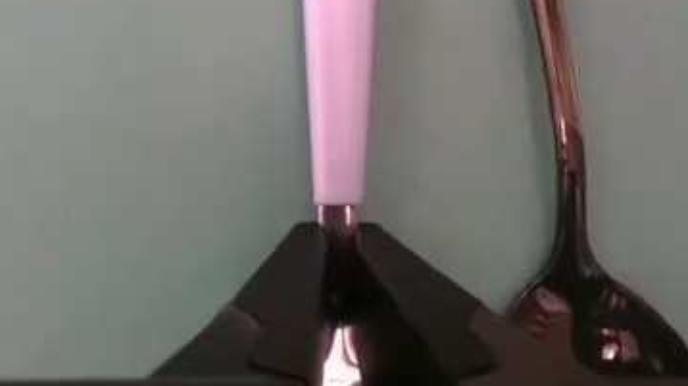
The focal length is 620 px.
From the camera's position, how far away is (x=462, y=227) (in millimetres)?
96

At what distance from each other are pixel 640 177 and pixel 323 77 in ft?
0.167

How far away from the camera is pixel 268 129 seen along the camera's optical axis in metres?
0.090

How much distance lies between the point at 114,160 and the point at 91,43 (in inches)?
0.69

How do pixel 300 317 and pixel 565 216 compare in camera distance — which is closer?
pixel 300 317

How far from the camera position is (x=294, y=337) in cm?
6.7

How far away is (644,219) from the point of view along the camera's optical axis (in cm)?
10.0

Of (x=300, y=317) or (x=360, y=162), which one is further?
(x=360, y=162)

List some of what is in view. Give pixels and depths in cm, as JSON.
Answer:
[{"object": "all-metal spoon", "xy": [548, 41], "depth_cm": 9.5}]

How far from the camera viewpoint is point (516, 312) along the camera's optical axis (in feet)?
0.319

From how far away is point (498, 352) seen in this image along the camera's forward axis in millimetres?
66

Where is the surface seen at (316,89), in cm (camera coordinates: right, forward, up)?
(-0.4, 9.0, 1.5)

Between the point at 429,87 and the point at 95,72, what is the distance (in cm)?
4.9

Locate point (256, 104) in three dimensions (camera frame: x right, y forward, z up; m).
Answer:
(-0.013, 0.090, 0.013)

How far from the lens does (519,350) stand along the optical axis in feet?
0.219

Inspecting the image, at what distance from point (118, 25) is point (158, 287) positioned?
38 millimetres

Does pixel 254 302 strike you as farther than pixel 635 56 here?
No

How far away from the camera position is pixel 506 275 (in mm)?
97
